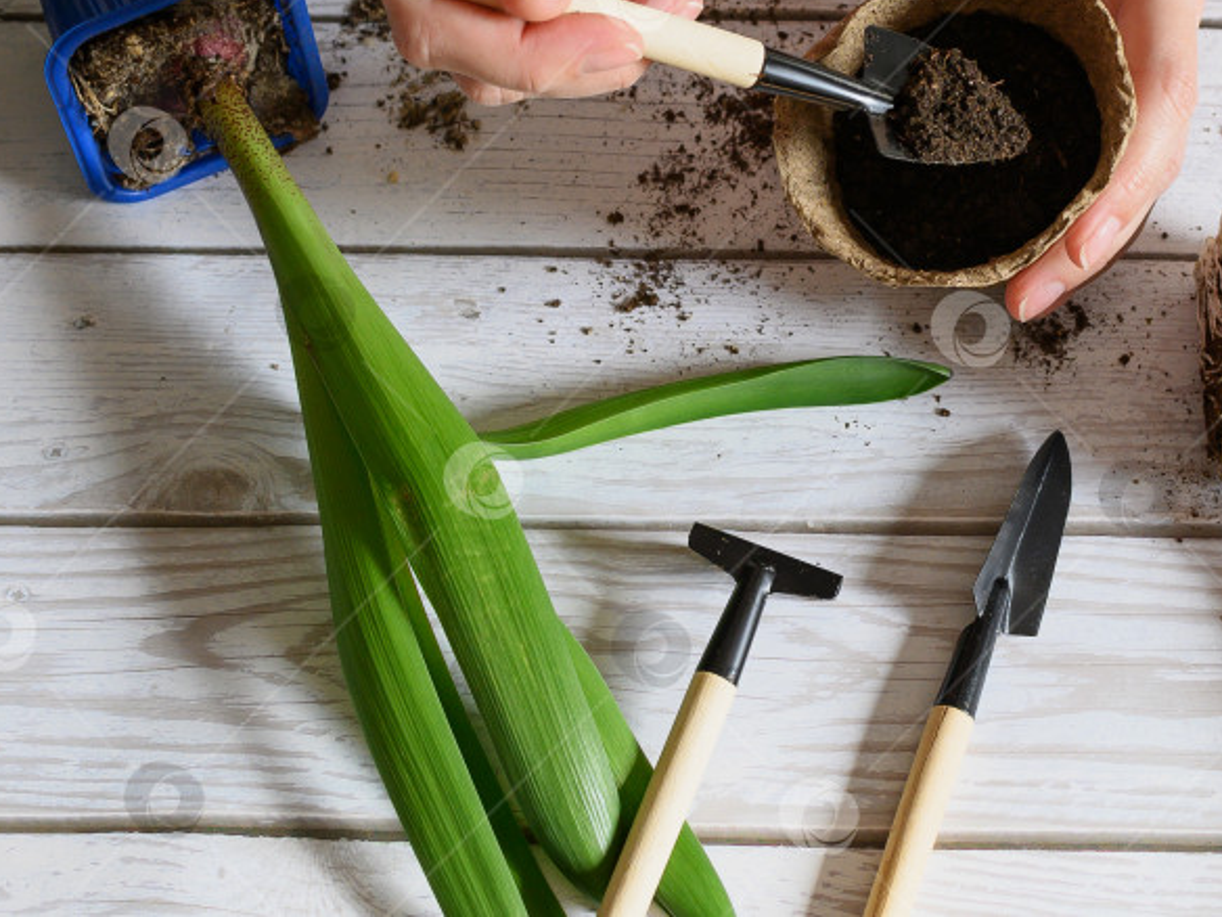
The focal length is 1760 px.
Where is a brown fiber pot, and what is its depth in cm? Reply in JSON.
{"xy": [921, 9], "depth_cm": 42.4}
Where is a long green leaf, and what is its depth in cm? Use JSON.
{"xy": [442, 516], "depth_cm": 41.0}
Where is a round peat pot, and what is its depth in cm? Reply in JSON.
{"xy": [971, 197], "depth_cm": 42.7}
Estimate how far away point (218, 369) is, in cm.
47.8
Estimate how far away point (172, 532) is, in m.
0.467
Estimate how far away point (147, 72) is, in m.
0.461
